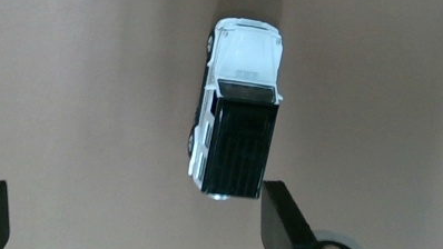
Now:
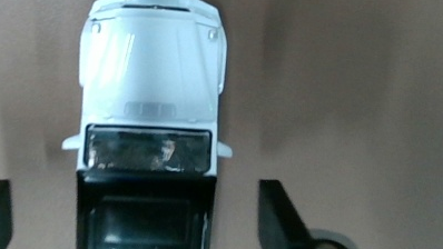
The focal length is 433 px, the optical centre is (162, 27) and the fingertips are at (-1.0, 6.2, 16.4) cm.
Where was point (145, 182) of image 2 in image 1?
[247, 104]
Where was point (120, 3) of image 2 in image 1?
[235, 23]
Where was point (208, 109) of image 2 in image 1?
[273, 77]
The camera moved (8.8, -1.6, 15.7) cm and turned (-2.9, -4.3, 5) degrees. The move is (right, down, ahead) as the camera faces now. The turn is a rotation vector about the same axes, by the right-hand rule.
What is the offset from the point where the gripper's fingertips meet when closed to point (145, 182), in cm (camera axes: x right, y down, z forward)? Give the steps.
Match in image 1: (247, 104)
Lens distortion: small
With the camera's turn undone = (247, 104) rotated by (2.9, 4.3, -5) degrees = (286, 74)
Parallax in x = 286 - 145 = 141 px
Pixels from centre = 286 - 162 = 124 px
Depth = (focal length * move right - pixels from centre * move ahead) / parallax = (433 * 8.8 - 124 * 15.7) / 141 = (3810.4 - 1946.8) / 141 = 1863.6 / 141 = 13.2 cm
Right of the camera = (x - centre x) * depth / focal length = (145 - 162) * 13.2 / 433 = -0.5 cm
Down from the camera = (y - centre y) * depth / focal length = (182 - 27) * 13.2 / 433 = 4.7 cm
Offset = (right, down, depth) - fingertips = (-0.5, 4.7, 13.2) - (-1.0, 6.2, 16.4) = (0.5, -1.5, -3.2) cm
If I closed now, would that point be between the fingertips? maybe
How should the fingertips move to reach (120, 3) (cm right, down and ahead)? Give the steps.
Match in image 1: (235, 23)
Lens distortion: small
With the camera's turn undone = (235, 23) rotated by (2.9, 4.3, -5) degrees = (267, -7)
Parallax in x = 267 - 120 = 147 px
Pixels from centre = 267 - 162 = 105 px
Depth = (focal length * move right - pixels from centre * move ahead) / parallax = (433 * 8.8 - 105 * 15.7) / 147 = (3810.4 - 1648.5) / 147 = 2161.9 / 147 = 14.7 cm
Right of the camera = (x - centre x) * depth / focal length = (120 - 162) * 14.7 / 433 = -1.4 cm
Down from the camera = (y - centre y) * depth / focal length = (3 - 27) * 14.7 / 433 = -0.8 cm
Offset = (right, down, depth) - fingertips = (-1.4, -0.8, 14.7) - (-1.0, 6.2, 16.4) = (-0.4, -7.0, -1.7) cm
If I closed now, would that point be between the fingertips? no
